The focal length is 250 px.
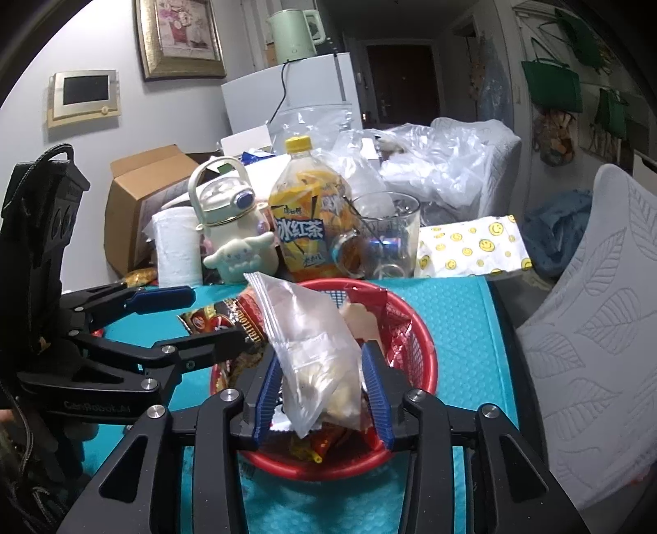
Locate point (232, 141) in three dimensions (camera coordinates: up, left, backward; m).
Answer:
(0.358, 0.233, -0.551)

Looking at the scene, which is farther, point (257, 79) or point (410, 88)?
point (410, 88)

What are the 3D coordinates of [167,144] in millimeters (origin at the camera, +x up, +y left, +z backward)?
(439, 502, -613)

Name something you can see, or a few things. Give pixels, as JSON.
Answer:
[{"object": "red mesh basket", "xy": [419, 341]}]

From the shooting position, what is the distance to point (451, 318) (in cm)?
24.1

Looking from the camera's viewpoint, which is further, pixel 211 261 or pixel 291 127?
pixel 291 127

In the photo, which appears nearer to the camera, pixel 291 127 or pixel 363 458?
pixel 363 458

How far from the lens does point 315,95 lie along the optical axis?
2.367 feet

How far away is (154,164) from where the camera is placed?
16.51 inches

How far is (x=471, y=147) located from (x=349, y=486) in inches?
22.78

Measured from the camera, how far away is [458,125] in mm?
510

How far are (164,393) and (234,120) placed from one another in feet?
3.395

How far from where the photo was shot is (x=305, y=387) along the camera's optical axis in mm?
109

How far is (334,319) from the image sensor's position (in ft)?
0.440

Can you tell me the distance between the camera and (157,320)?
331mm

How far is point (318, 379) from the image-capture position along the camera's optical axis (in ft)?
0.352

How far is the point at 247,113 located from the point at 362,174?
75.2cm

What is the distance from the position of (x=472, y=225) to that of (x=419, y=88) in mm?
3578
